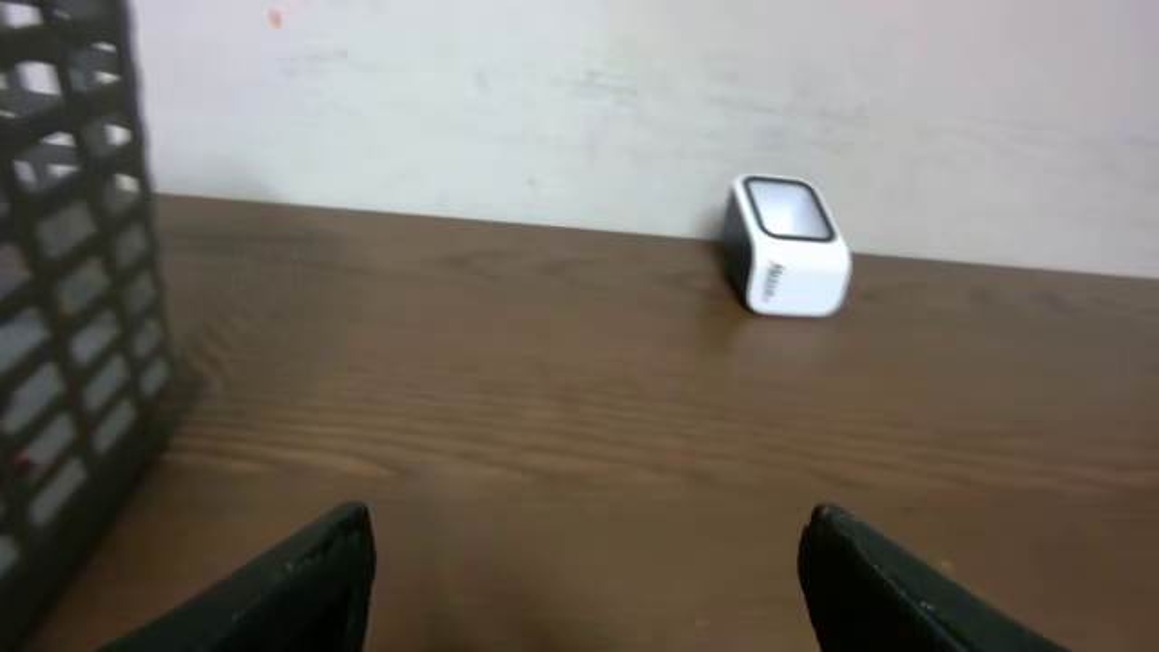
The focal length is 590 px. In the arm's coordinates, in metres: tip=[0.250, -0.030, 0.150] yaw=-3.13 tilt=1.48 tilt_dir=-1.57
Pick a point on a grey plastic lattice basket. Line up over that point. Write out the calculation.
Grey plastic lattice basket: pixel (86, 363)
Where the gripper would land: below the image
Offset right in the image ~ -0.184 m
Offset up in the image ~ 0.121 m
Image right, in the arm's axes = (cos(yaw), sin(yaw)) = (cos(-3.13), sin(-3.13)) = (-1.000, -0.012)
Image up, in the arm's axes = (-sin(yaw), cos(yaw)) = (0.012, -1.000)
Move = offset right * image right + offset up * image up = -0.184 * (-1.000, -0.012) + 0.121 * (0.012, -1.000) = (0.185, -0.119) m
New position = tip + move = (0.250, -0.030) + (0.185, -0.119) = (0.435, -0.149) m
Length of the move = sqrt(0.185**2 + (-0.119)**2) = 0.220 m
Already lined up (within 0.02 m)? 0.220 >= 0.02, so no
